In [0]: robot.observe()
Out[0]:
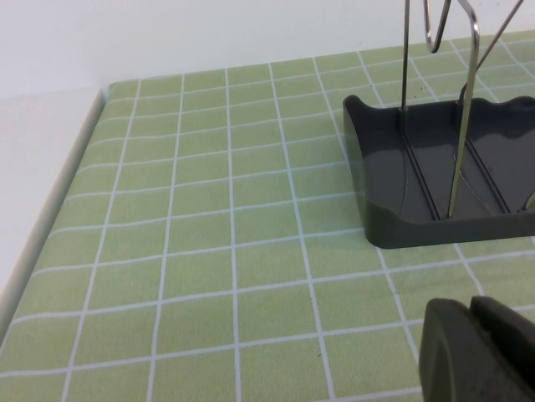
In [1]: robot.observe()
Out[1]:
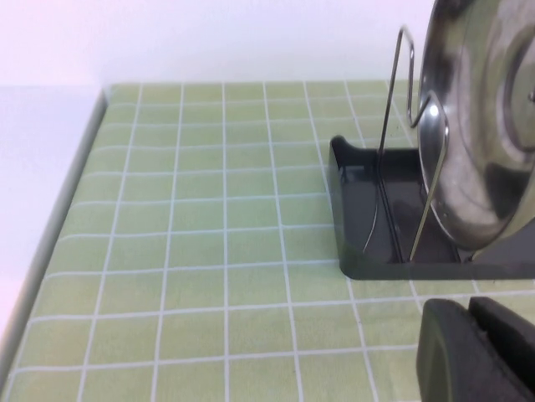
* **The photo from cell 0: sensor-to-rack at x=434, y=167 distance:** 39.6 cm
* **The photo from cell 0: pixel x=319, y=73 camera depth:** 53.6 cm
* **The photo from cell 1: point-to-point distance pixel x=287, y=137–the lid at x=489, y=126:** 21.1 cm
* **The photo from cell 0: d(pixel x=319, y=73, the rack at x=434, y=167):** 19.3 cm
